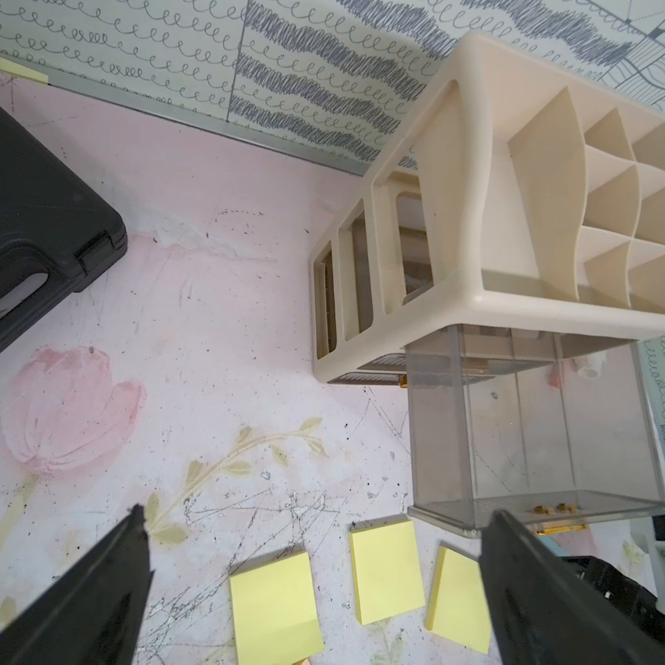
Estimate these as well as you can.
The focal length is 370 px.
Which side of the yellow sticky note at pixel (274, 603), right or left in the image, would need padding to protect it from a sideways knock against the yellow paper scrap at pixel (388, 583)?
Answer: right
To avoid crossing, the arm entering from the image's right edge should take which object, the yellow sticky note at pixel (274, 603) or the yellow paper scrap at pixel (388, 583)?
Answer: the yellow paper scrap
